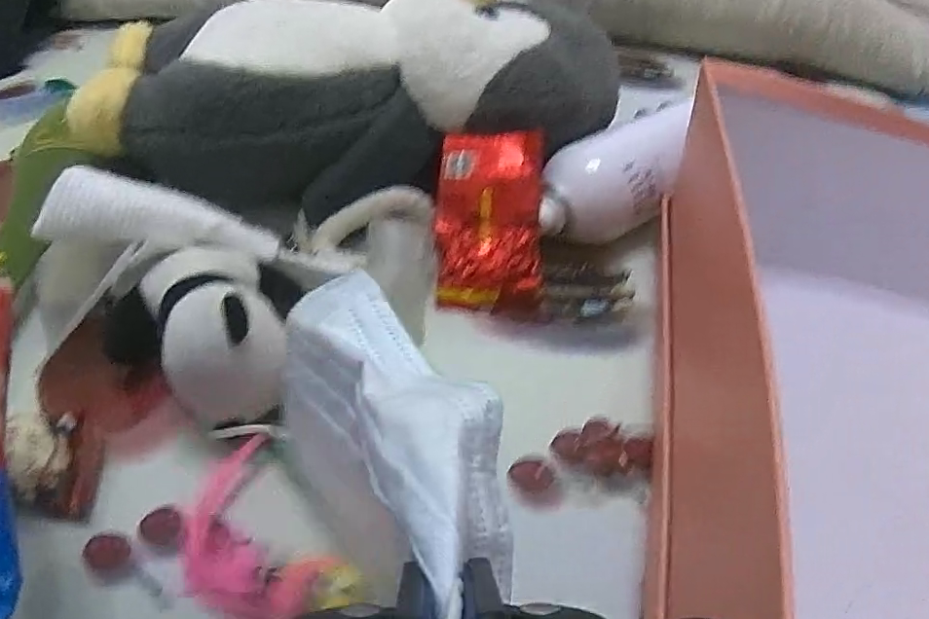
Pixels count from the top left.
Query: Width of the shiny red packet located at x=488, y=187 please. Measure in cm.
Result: That'd be about 5.4 centimetres.
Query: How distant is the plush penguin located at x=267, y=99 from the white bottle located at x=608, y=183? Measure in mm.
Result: That's roughly 185 millimetres.
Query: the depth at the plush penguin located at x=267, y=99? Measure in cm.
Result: About 34.2 centimetres.
